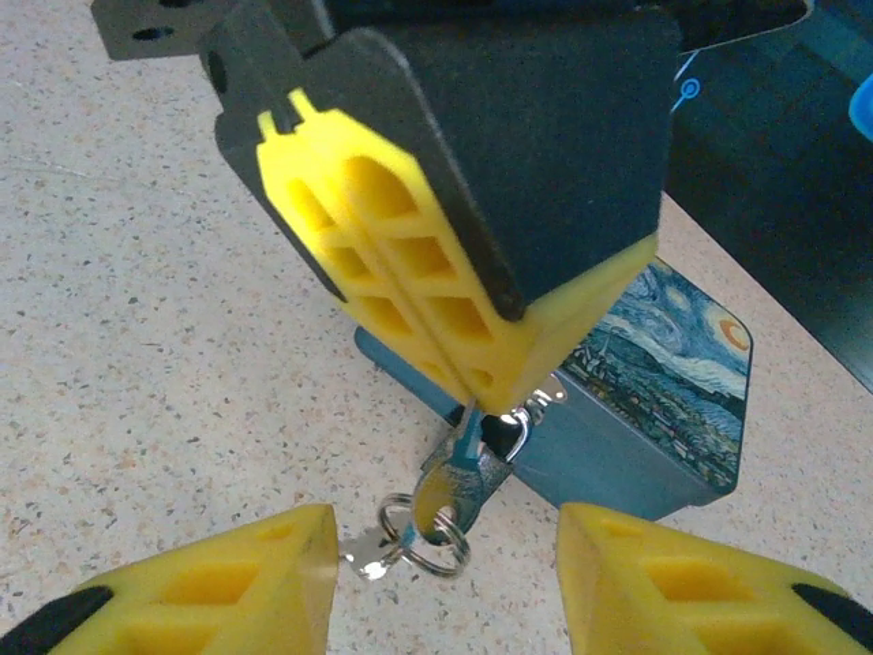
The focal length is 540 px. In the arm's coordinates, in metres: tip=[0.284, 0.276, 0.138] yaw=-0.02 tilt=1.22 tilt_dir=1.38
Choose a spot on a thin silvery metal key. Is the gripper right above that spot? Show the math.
Thin silvery metal key: pixel (463, 457)
Where the gripper would land: (425, 548)
Error right in the picture ≈ 0.002 m
Error up in the picture ≈ 0.011 m
Picture right, in the arm's axes = (cos(yaw), sin(yaw)) = (cos(-0.02), sin(-0.02)) = (1.000, -0.020)
Picture up, in the arm's axes = (-sin(yaw), cos(yaw)) = (0.020, 1.000)
Move = error right × picture right + error up × picture up = 0.002 × (1.000, -0.020) + 0.011 × (0.020, 1.000) = (0.002, 0.011) m
Goal = tip + move = (0.284, 0.276) + (0.002, 0.011) = (0.286, 0.287) m
Distance to move = √(0.002² + 0.011²) = 0.011 m
Lined up (within 0.02 m)? 0.011 < 0.02, so yes
